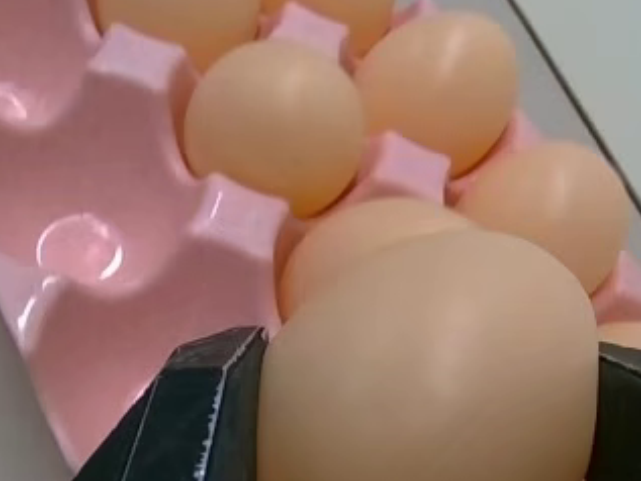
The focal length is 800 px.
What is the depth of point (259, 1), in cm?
20.2
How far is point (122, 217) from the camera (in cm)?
17.2
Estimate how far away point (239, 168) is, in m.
0.163
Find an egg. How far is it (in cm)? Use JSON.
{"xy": [439, 77], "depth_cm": 19.4}
